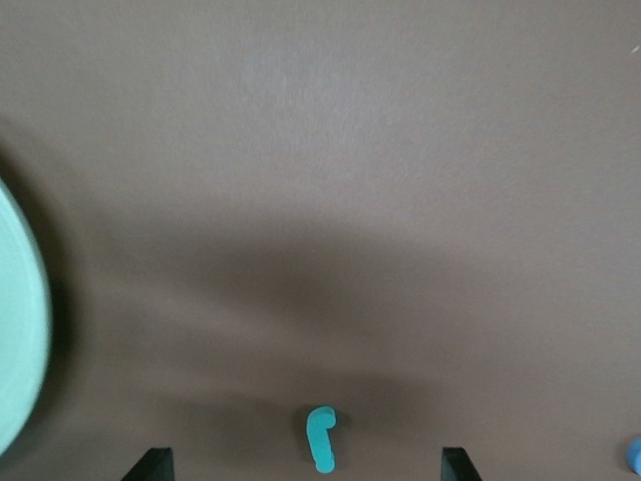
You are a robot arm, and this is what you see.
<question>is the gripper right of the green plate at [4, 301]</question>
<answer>Yes</answer>
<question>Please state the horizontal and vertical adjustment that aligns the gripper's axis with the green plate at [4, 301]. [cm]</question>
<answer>Left 13.8cm; up 5.2cm</answer>
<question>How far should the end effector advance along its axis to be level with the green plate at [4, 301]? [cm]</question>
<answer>4.0cm</answer>
